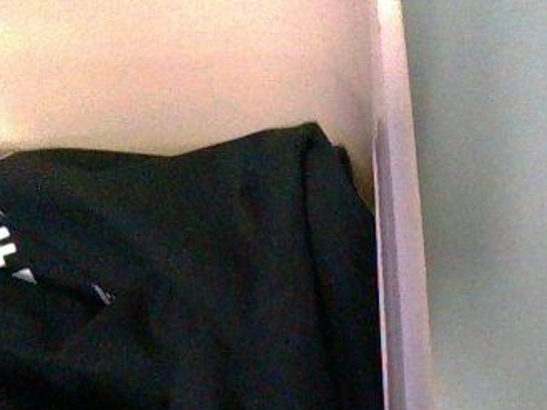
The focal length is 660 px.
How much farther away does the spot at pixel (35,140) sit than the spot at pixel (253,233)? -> 44 mm
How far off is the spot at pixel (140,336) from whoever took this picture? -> 242 mm
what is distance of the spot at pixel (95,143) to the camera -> 273 mm
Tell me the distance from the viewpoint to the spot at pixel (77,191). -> 256 mm
